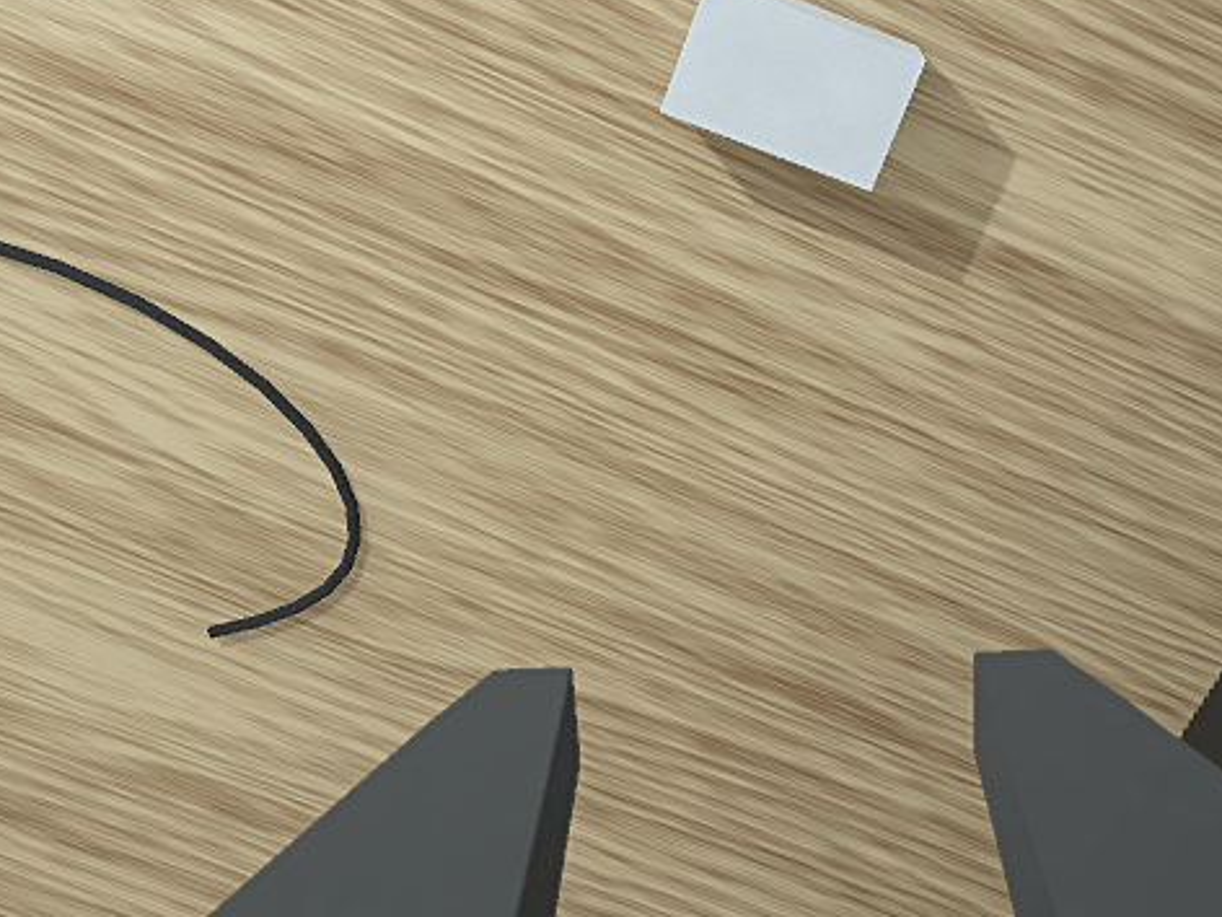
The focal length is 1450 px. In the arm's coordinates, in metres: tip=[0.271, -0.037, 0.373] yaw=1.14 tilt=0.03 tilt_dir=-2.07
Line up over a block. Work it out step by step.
Block: pixel (793, 79)
Spot straight below the gripper: (776, 101)
Gap right in the image ≈ 0.005 m
Gap up in the image ≈ 0.007 m
Image right, in the arm's axes = (cos(yaw), sin(yaw)) = (cos(1.14), sin(1.14)) = (0.418, 0.909)
Image up, in the arm's axes = (-sin(yaw), cos(yaw)) = (-0.909, 0.418)
Move = gap right · image right + gap up · image up = 0.005 · (0.418, 0.909) + 0.007 · (-0.909, 0.418) = (-0.004, 0.007) m
Goal = tip + move = (0.271, -0.037) + (-0.004, 0.007) = (0.267, -0.030) m
Distance to move = √((-0.004)² + 0.007²) = 0.008 m
Lined up before moving (within 0.02 m)? 0.008 < 0.02, so yes
